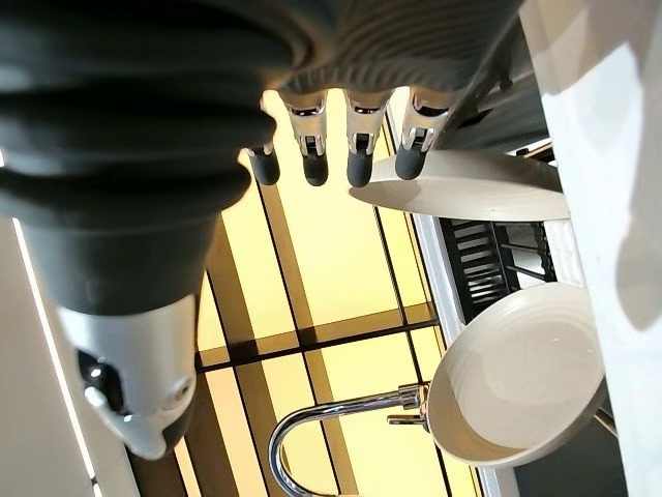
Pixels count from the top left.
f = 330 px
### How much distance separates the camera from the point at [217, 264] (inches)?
~32.8 inches.

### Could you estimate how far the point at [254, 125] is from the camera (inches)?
~2.4 inches.

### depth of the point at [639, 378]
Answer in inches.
~5.2 inches.

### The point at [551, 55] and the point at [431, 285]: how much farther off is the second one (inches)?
~16.6 inches.

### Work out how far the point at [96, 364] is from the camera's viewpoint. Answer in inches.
~2.5 inches.

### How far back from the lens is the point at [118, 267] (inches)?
~2.1 inches.

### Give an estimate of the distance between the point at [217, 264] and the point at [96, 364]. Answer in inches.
~31.4 inches.

